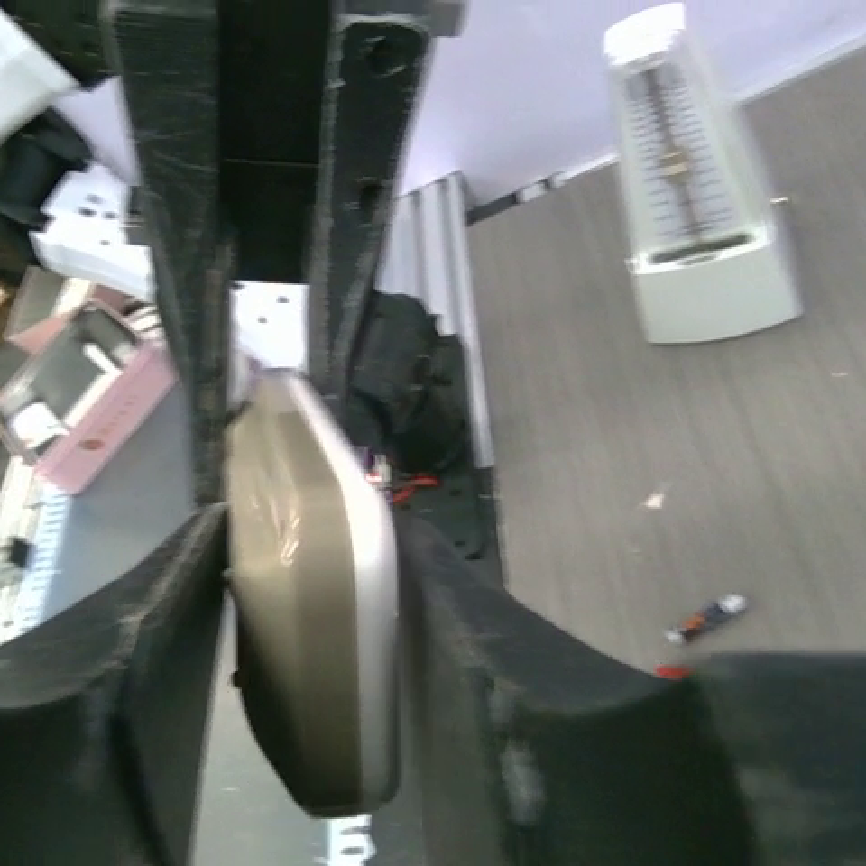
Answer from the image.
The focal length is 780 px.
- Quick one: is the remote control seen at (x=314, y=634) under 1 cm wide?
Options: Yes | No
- No
